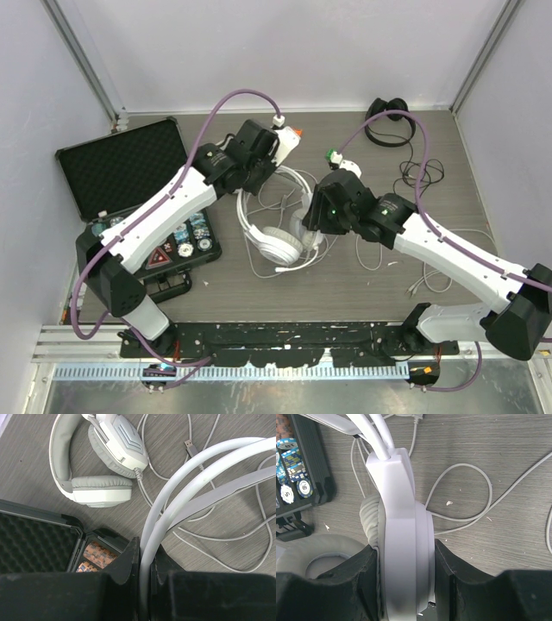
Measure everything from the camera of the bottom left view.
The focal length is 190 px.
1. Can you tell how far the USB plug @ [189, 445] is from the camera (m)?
about 0.312 m
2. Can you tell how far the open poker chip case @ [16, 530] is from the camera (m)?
about 0.363 m
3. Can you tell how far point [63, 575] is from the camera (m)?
about 0.034 m
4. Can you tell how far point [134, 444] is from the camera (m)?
about 0.292 m
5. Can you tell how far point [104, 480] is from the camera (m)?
about 0.295 m
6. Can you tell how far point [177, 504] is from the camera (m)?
about 0.089 m
